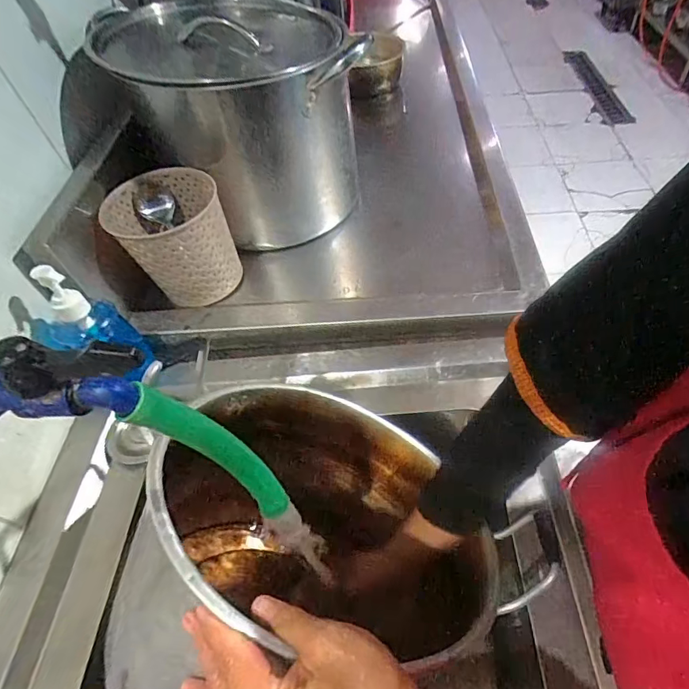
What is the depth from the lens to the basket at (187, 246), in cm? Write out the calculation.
Edge pixels: (127, 181), (232, 293)
Physical size across the line of sight ≈ 20.9 cm
Size in the image = √((232 - 127)² + (293 - 181)²) = 154 px
Focal length ≈ 450 px
Depth = focal length × physical size / size in the image = 450 × 20.9 / 154 = 61.1 cm
